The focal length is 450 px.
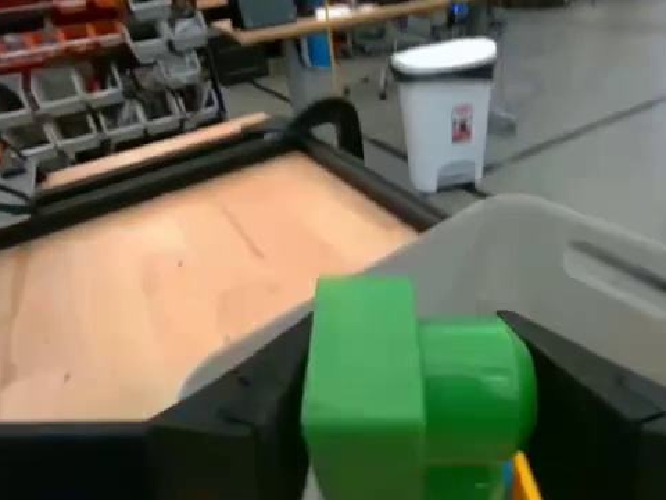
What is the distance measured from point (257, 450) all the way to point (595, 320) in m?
0.207

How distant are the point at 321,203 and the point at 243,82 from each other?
13.408 feet

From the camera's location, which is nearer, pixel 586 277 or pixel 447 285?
pixel 586 277

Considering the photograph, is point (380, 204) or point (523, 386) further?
point (380, 204)

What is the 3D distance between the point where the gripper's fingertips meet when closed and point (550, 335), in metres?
0.033

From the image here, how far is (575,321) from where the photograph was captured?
8.75 inches

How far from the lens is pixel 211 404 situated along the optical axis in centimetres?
6.3

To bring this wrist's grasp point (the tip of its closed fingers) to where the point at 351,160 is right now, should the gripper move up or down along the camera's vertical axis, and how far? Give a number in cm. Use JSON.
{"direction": "up", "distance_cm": 10.9}

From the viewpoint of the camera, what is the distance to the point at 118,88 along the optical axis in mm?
1811

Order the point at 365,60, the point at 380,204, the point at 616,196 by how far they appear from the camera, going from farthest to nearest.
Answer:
1. the point at 365,60
2. the point at 616,196
3. the point at 380,204

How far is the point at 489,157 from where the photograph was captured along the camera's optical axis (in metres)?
2.274

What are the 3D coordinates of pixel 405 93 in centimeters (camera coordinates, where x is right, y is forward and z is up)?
(30.8, 186.4, 65.5)

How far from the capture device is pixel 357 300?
3.35 inches

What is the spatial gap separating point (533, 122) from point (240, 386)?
9.428 ft

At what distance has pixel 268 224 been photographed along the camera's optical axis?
413 mm

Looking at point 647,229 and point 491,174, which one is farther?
point 491,174

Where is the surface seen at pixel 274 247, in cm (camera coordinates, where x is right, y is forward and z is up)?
(-4.8, 37.9, 0.2)

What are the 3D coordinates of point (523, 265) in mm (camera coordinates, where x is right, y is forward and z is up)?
(104, 236, -9)

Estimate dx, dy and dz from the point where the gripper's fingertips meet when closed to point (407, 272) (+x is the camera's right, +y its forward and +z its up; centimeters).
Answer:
(1.7, 10.7, 0.8)

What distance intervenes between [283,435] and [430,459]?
2.8 cm

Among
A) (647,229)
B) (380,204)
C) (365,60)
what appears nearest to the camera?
(380,204)

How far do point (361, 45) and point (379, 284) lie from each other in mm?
4462

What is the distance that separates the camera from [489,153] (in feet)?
7.608

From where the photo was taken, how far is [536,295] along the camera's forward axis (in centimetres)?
23.8

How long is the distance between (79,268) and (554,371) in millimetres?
414

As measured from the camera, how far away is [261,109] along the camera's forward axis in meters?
3.540

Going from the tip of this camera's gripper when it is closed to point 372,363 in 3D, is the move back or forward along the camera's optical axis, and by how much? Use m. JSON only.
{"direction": "back", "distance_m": 0.033}
